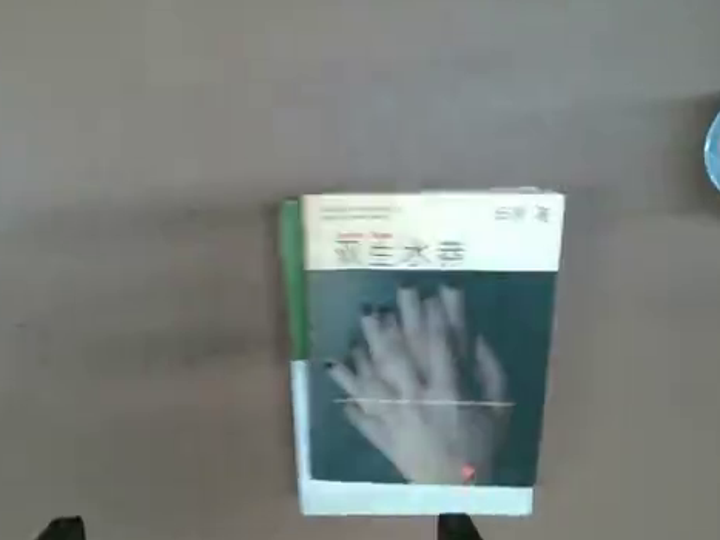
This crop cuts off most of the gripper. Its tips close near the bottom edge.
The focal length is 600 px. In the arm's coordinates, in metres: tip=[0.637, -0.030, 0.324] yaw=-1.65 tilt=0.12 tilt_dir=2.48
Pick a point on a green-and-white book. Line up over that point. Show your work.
Green-and-white book: pixel (296, 306)
Spot straight below the gripper: (314, 304)
Error right in the picture ≈ -0.014 m
Error up in the picture ≈ -0.005 m
Picture right, in the arm's axes = (cos(yaw), sin(yaw)) = (cos(-1.65), sin(-1.65)) = (-0.079, -0.997)
Picture up, in the arm's axes = (-sin(yaw), cos(yaw)) = (0.997, -0.079)
Move = error right × picture right + error up × picture up = -0.014 × (-0.079, -0.997) + (-0.005) × (0.997, -0.079) = (-0.004, 0.014) m
Target = tip + move = (0.637, -0.030) + (-0.004, 0.014) = (0.633, -0.016) m
Distance to move = √((-0.004)² + 0.014²) = 0.015 m
Lined up before moving (within 0.02 m)? 0.015 < 0.02, so yes
